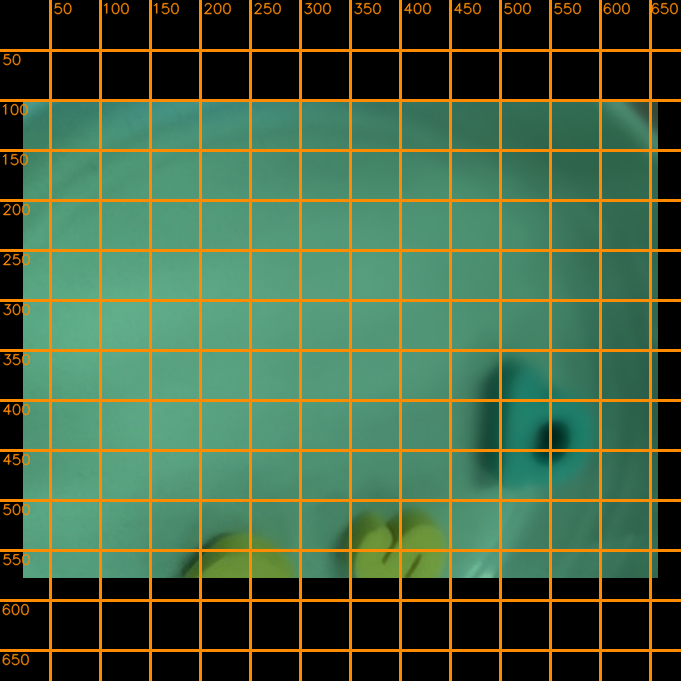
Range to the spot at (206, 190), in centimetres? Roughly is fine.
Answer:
15cm
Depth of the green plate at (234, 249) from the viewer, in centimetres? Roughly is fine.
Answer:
15cm
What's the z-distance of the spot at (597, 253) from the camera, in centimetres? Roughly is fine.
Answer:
17cm
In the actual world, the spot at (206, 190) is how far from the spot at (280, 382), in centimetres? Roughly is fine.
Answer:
4cm
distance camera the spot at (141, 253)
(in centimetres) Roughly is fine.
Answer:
15cm
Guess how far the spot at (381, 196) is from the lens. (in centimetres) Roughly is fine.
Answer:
16cm
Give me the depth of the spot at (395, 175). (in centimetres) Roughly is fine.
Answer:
16cm
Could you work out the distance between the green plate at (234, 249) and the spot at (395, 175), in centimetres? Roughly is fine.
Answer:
4cm
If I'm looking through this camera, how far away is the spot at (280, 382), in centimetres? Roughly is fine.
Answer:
16cm
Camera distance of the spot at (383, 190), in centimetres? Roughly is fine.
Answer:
16cm
